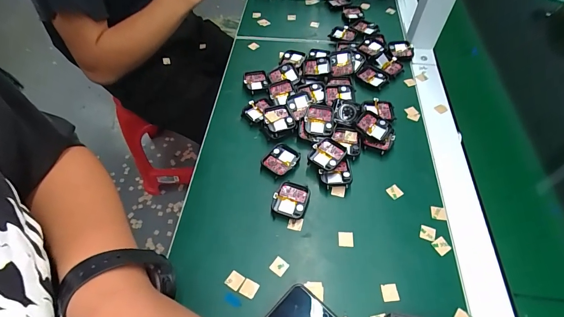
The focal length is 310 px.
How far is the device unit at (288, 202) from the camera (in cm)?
35.9
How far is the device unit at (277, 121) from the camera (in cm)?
42.0
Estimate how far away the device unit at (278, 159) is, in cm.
39.1
